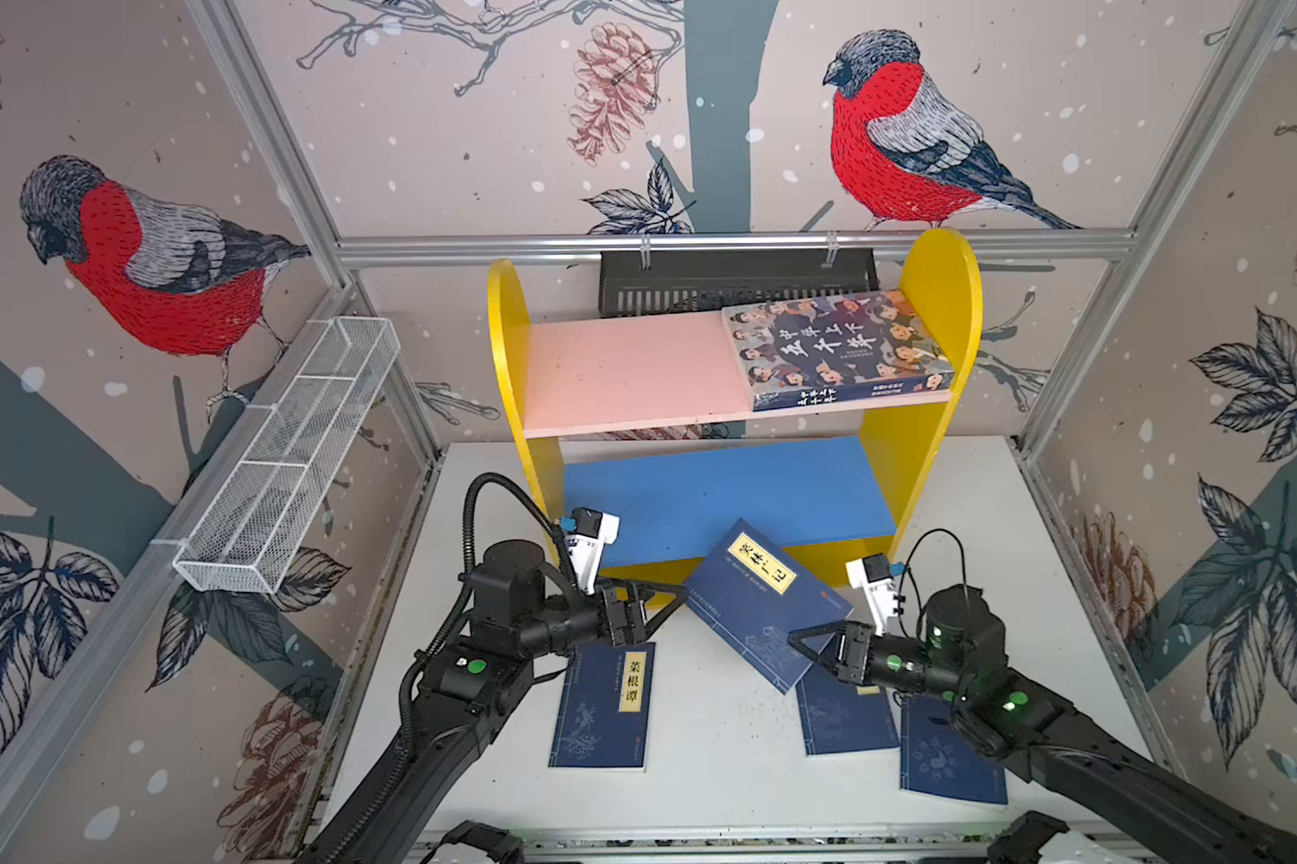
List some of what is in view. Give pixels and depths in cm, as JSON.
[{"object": "colourful portrait cover book", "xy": [849, 347], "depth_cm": 73.4}, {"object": "black mesh tray", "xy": [672, 282], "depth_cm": 96.2}, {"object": "white wire mesh basket", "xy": [251, 530], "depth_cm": 71.5}, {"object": "aluminium horizontal frame bar", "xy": [753, 249], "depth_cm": 95.8}]
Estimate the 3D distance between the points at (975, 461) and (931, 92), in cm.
64.8
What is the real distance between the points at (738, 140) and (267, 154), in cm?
62.0
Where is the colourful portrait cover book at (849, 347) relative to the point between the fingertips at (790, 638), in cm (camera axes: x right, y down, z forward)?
6.8, -34.2, -1.0
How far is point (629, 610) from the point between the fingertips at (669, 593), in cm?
10.0
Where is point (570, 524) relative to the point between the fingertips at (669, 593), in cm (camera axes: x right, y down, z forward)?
-10.4, -8.2, -5.8
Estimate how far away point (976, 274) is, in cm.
66.4
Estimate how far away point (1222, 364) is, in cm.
79.0
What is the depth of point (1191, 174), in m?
0.850
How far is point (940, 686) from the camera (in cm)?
64.3
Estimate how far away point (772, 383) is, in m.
0.695
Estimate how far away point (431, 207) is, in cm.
91.2
